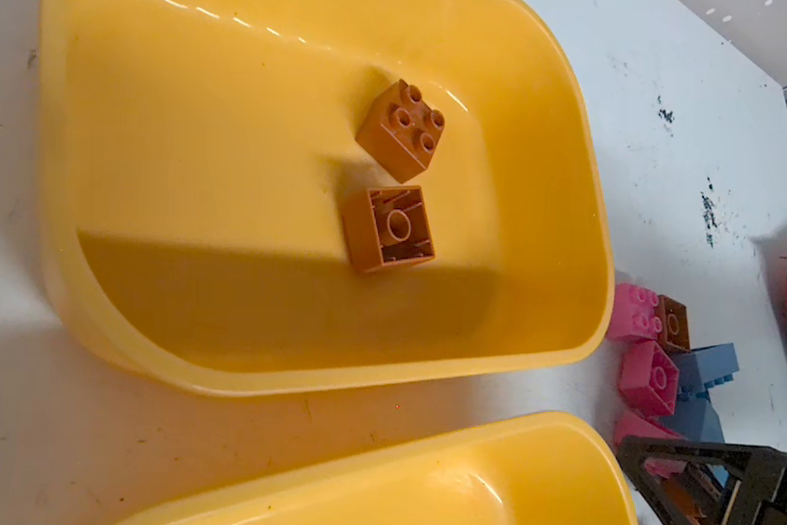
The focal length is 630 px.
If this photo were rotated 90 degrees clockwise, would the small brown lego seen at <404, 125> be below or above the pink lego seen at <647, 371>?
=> above
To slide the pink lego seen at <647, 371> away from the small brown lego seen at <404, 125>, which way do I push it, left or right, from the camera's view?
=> right
